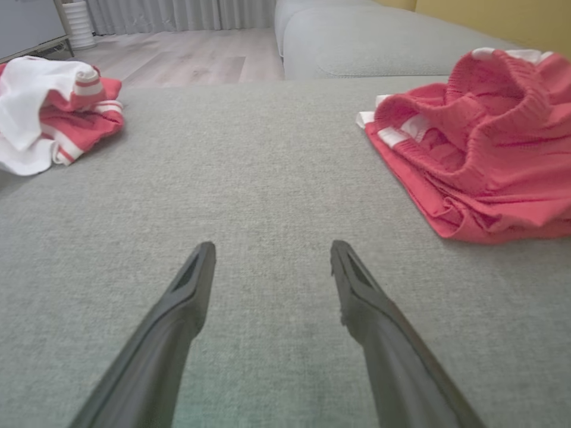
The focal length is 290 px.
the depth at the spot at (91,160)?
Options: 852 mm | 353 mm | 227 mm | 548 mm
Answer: 227 mm
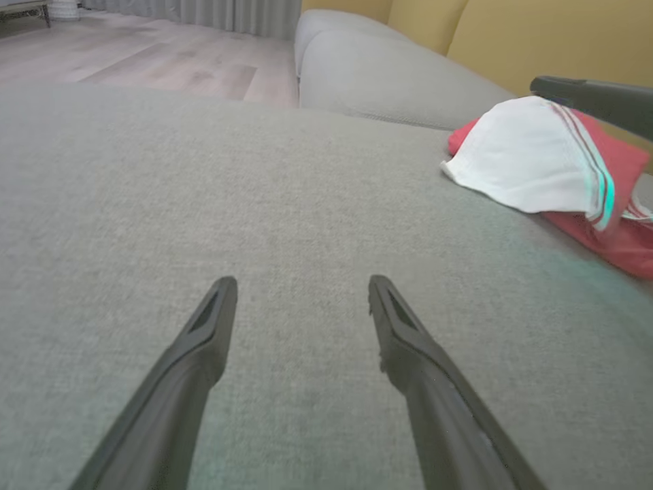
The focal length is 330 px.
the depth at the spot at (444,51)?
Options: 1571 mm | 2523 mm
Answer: 1571 mm
